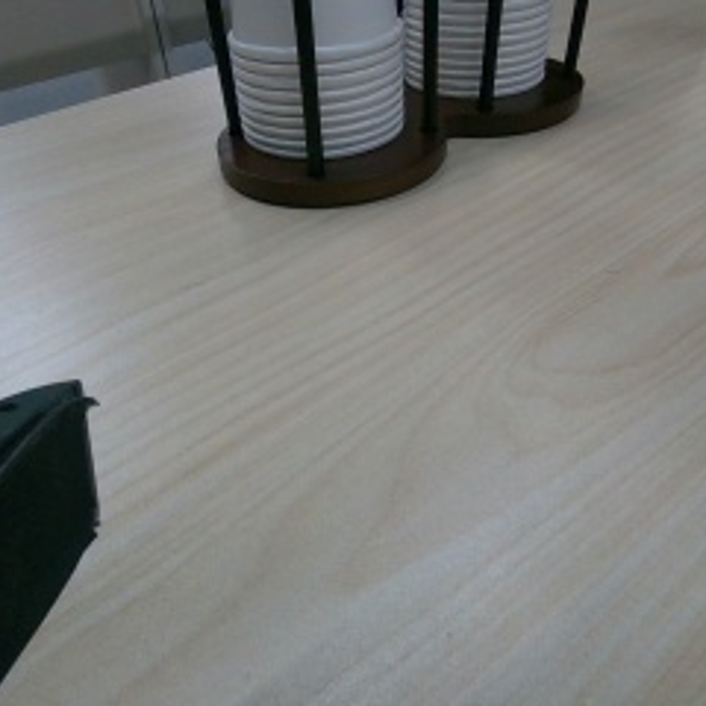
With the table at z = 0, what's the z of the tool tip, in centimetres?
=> Roughly 5 cm.
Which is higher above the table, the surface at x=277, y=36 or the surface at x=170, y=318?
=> The surface at x=277, y=36.
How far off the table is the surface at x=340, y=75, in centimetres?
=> Roughly 5 cm.
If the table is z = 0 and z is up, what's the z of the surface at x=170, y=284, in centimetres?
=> Roughly 0 cm.
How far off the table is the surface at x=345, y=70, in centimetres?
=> Roughly 5 cm.
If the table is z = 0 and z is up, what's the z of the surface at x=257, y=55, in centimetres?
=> Roughly 5 cm.
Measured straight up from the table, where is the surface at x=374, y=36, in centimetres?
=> Roughly 6 cm.
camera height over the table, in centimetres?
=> Roughly 13 cm.
